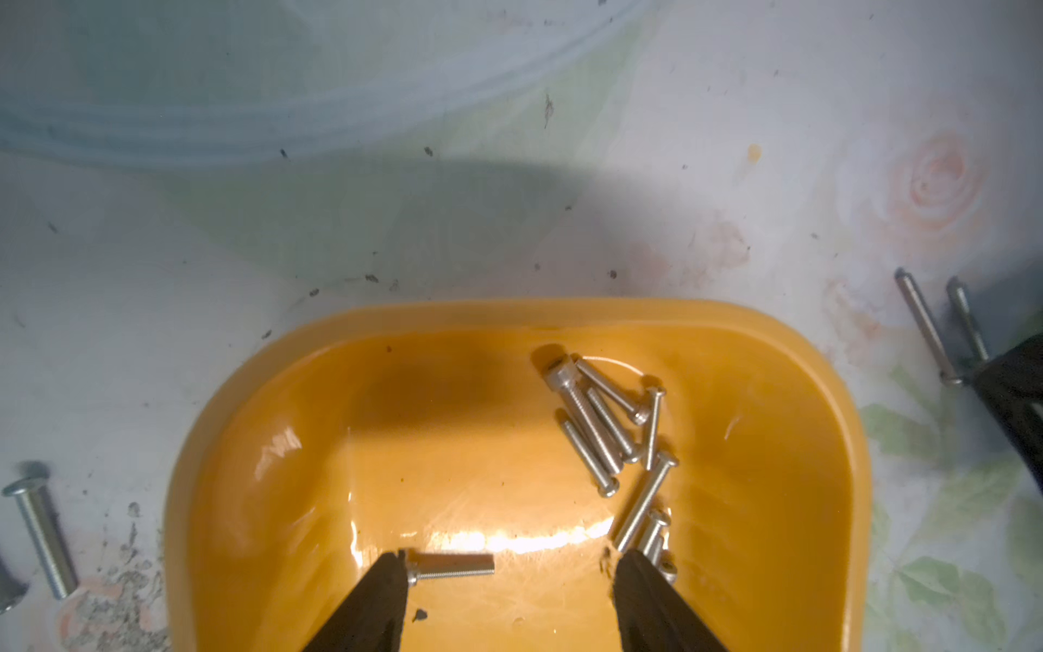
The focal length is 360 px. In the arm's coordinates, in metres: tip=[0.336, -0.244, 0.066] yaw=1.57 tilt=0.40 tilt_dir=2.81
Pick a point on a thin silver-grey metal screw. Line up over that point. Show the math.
Thin silver-grey metal screw: pixel (664, 460)
Going straight down, the gripper lands at: (493, 474)
Error right in the picture ≈ 0.070 m
Error up in the picture ≈ 0.003 m
Picture right, in the arm's axes = (cos(yaw), sin(yaw)) = (cos(1.57), sin(1.57)) = (0.001, 1.000)
Picture up, in the arm's axes = (-sin(yaw), cos(yaw)) = (-1.000, 0.001)
Move = error right × picture right + error up × picture up = 0.070 × (0.001, 1.000) + 0.003 × (-1.000, 0.001) = (-0.003, 0.070) m
Goal = tip + move = (0.336, -0.244) + (-0.003, 0.070) = (0.333, -0.174) m
Distance to move = √((-0.003)² + 0.070²) = 0.070 m
Lined up to begin with (within 0.02 m)? 0.070 ≥ 0.02, so no
